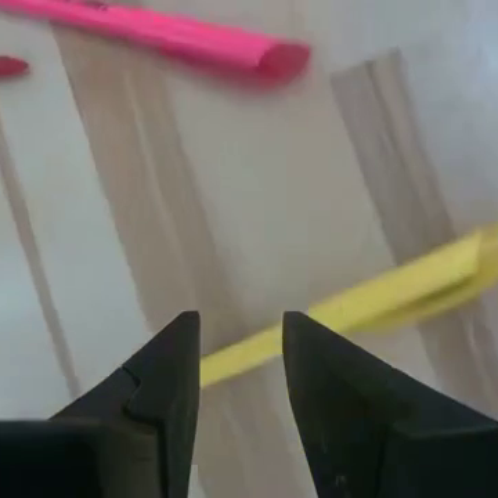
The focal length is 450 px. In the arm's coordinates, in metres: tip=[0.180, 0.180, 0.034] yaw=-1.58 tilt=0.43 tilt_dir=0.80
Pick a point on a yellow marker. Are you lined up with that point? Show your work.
Yellow marker: pixel (363, 307)
Spot straight below the gripper: (273, 296)
Error right in the picture ≈ 0.028 m
Error up in the picture ≈ -0.001 m
Picture right, in the arm's axes = (cos(yaw), sin(yaw)) = (cos(-1.58), sin(-1.58)) = (-0.009, -1.000)
Picture up, in the arm's axes = (-sin(yaw), cos(yaw)) = (1.000, -0.009)
Move = error right × picture right + error up × picture up = 0.028 × (-0.009, -1.000) + (-0.001) × (1.000, -0.009) = (-0.001, -0.028) m
Goal = tip + move = (0.180, 0.180) + (-0.001, -0.028) = (0.179, 0.152) m
Distance to move = √((-0.001)² + (-0.028)²) = 0.028 m
Lined up (within 0.02 m)? 0.028 ≥ 0.02, so no
